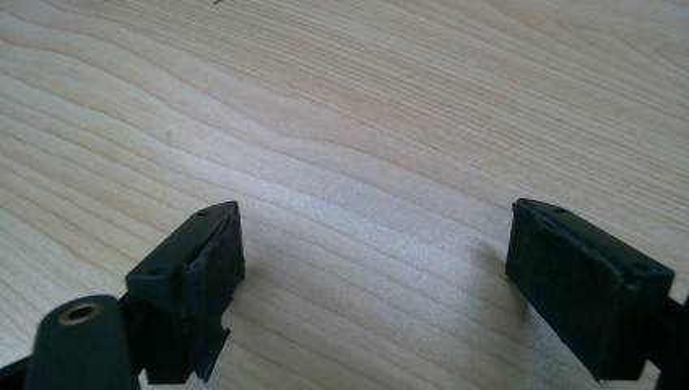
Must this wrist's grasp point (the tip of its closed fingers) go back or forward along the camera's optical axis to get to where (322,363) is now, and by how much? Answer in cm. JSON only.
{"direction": "back", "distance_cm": 1.9}

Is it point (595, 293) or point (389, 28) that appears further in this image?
point (389, 28)

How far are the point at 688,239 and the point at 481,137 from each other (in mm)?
70

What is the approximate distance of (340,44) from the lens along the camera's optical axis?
6.03 inches

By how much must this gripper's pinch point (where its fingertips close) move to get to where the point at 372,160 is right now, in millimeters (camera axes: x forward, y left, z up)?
(12, -1, 19)

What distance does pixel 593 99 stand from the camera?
0.14 metres

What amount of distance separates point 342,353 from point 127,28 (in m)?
0.17

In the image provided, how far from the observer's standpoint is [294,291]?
0.10 m

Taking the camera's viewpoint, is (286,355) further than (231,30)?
No

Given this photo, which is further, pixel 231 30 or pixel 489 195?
pixel 231 30

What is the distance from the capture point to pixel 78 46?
15.3 cm

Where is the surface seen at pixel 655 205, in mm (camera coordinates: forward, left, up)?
(116, -103, -4)

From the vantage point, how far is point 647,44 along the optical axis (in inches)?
6.04

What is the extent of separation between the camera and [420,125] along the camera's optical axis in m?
0.13

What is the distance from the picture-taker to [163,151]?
126mm

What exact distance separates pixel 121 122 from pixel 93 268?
57 mm

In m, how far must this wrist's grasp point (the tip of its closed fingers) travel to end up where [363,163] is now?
0.02

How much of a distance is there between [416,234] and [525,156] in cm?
5.1

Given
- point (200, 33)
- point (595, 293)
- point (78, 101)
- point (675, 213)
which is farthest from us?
point (200, 33)

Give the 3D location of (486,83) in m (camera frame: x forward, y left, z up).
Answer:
(0.142, -0.058, 0.045)

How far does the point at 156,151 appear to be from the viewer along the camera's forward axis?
0.412 feet

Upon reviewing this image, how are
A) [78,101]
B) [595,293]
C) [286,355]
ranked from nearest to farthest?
[595,293] → [286,355] → [78,101]

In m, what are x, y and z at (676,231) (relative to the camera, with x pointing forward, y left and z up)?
(0.112, -0.106, -0.012)

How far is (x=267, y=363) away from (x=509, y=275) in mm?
72

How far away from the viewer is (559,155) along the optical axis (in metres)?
0.12

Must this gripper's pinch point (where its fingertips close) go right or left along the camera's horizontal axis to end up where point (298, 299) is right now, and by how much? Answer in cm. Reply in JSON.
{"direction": "left", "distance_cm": 2.2}

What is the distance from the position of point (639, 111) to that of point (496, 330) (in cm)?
10.7
